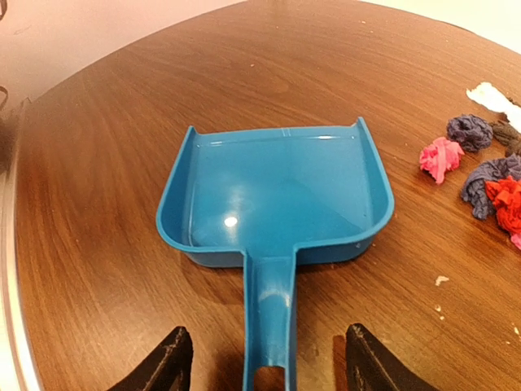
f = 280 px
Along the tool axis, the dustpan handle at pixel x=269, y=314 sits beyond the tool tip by 16 mm.
